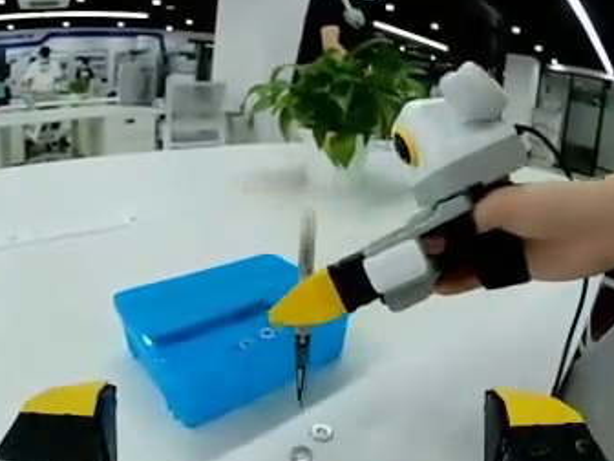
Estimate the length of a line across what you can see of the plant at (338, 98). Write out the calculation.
Actual size ≈ 31.6 cm
Endpoints: (284, 136), (401, 55)
Size in pixels = √((401 - 284)² + (136 - 55)²) = 142 px
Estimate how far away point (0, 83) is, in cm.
369.4
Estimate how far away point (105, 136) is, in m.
2.42
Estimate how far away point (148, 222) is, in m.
0.57
